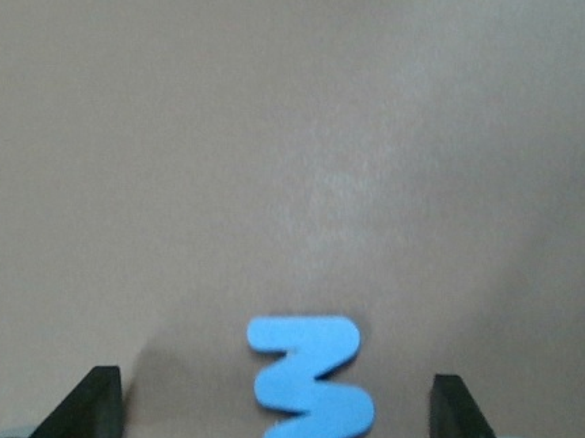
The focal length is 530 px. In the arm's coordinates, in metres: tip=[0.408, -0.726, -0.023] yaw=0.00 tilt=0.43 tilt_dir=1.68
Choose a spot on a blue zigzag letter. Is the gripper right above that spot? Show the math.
Blue zigzag letter: pixel (337, 412)
Where the gripper would land: (276, 397)
Gap right in the image ≈ 0.019 m
Gap up in the image ≈ -0.004 m
Image right, in the arm's axes = (cos(yaw), sin(yaw)) = (cos(0.00), sin(0.00)) = (1.000, 0.000)
Image up, in the arm's axes = (-sin(yaw), cos(yaw)) = (0.000, 1.000)
Move = gap right × image right + gap up × image up = 0.019 × (1.000, 0.000) + (-0.004) × (0.000, 1.000) = (0.019, -0.004) m
Goal = tip + move = (0.408, -0.726) + (0.019, -0.004) = (0.427, -0.730) m
Length of the move = √(0.019² + (-0.004)²) = 0.019 m
Lined up (within 0.02 m)? 0.019 < 0.02, so yes
